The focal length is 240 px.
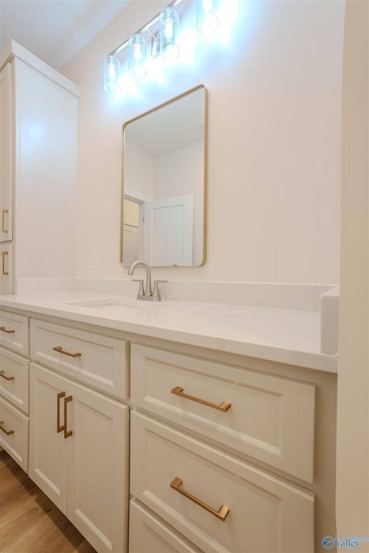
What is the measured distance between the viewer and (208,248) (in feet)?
3.90

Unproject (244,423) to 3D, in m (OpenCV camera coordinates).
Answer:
(0.12, 0.29, 0.48)

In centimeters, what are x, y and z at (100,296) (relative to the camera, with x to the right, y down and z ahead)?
(-50, 12, 146)

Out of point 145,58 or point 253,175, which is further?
point 145,58

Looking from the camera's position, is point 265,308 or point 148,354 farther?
point 265,308

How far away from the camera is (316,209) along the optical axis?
92cm

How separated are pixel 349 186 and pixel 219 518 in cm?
65

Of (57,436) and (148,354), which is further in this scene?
(57,436)

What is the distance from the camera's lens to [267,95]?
103cm

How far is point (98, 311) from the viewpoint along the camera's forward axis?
2.83 feet

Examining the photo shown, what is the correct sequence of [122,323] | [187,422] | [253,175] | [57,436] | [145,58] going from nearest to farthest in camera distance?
[187,422]
[122,323]
[57,436]
[253,175]
[145,58]

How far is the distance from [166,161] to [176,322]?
993 mm

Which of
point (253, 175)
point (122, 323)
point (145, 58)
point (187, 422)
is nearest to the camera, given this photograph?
point (187, 422)

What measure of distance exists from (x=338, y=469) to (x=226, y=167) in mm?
1115

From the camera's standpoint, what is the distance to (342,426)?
0.30 meters

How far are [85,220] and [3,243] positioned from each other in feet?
1.74

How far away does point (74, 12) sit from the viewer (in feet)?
5.20

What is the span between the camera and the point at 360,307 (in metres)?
0.29

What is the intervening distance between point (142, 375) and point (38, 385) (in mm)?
621

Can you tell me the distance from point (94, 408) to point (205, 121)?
4.26 feet

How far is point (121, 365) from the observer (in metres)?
0.68

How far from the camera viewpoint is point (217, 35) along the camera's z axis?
44.6 inches

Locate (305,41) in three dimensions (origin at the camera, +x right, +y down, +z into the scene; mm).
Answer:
(467, -908, 933)
